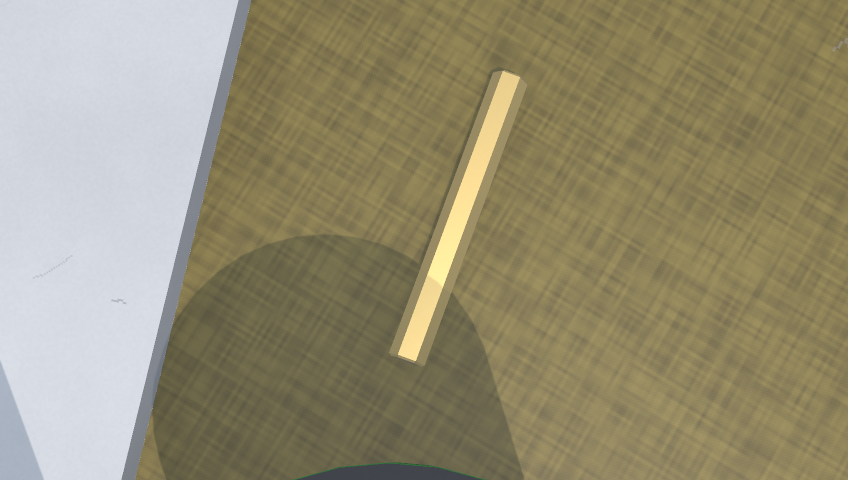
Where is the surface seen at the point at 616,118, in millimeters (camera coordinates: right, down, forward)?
(41, -26, 285)

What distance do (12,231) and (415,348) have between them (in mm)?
84

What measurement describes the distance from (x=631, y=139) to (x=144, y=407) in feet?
0.377

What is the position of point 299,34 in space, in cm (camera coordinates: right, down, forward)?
(-2.7, -4.4, 28.7)

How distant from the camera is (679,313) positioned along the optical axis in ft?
0.912

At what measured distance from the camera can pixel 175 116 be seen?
0.887 feet

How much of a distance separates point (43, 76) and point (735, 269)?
0.148 metres

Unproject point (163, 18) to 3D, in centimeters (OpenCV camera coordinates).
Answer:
(-5.3, -4.5, 27.4)

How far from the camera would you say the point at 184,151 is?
0.883 feet

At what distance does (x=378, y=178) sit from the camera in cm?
28.2

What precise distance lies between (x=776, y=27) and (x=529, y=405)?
97 millimetres

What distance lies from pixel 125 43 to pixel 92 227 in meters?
0.038

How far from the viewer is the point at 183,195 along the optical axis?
26.8 centimetres

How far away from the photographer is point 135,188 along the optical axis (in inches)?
10.54

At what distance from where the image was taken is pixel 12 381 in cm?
26.1

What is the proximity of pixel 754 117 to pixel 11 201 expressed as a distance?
6.10 inches

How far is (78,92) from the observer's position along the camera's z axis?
271mm

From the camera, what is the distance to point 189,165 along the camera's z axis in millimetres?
269
